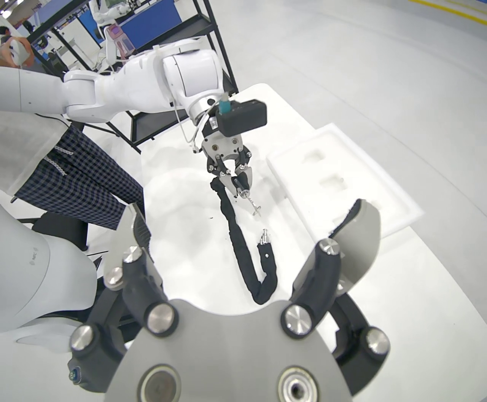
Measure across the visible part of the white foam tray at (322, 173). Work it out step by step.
Physical size ≈ 21.2 cm
Opposite edges: (298, 214), (379, 165)
Size in the image = √((379 − 298)² + (214 − 165)²) = 95 px
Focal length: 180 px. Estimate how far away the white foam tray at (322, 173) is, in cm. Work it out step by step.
Depth = focal length × physical size / size in the image = 180 × 21.2 / 95 = 40.2 cm
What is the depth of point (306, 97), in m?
1.50
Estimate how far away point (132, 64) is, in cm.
31.9
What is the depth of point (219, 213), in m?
0.51
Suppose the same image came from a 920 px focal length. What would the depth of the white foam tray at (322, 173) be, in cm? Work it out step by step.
Depth = focal length × physical size / size in the image = 920 × 21.2 / 95 = 205.3 cm
